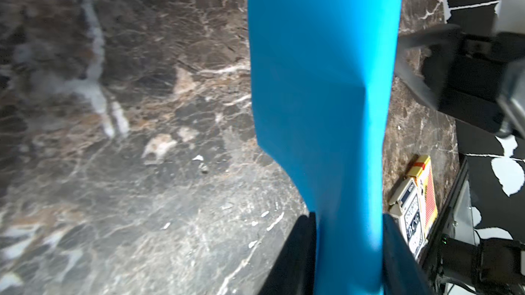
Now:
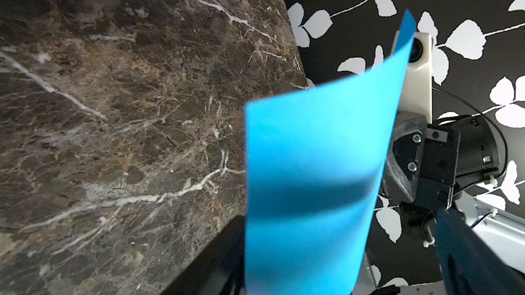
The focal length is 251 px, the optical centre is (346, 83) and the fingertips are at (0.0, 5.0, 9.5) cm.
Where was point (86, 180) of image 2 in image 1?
[248, 38]
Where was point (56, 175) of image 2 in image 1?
[224, 24]
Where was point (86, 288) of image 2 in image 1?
[251, 147]
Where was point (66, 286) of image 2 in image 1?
[236, 139]
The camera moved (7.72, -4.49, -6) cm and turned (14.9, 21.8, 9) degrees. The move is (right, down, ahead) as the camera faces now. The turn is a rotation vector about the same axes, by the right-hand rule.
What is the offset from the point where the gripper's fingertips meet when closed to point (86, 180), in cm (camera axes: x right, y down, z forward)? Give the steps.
Match in image 1: (248, 38)
Lens distortion: small, but non-square pixels can throw off triangulation
Depth by eye ≈ 20.3 cm
Right of the camera ≈ -21.1 cm
Down from the camera ≈ 7.4 cm
From the fingertips = (right, down, depth) − fingertips = (-21.1, 7.4, 20.3) − (0.0, 5.0, 9.5) = (-21.1, 2.4, 10.8) cm
Between the fingers? no
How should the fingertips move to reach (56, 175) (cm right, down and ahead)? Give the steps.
Match in image 1: (224, 24)
Lens distortion: small, but non-square pixels can throw off triangulation
Depth by eye ≈ 18.8 cm
Right of the camera ≈ -21.8 cm
Down from the camera ≈ 6.5 cm
From the fingertips = (right, down, depth) − fingertips = (-21.8, 6.5, 18.8) − (0.0, 5.0, 9.5) = (-21.8, 1.5, 9.3) cm
Between the fingers? no
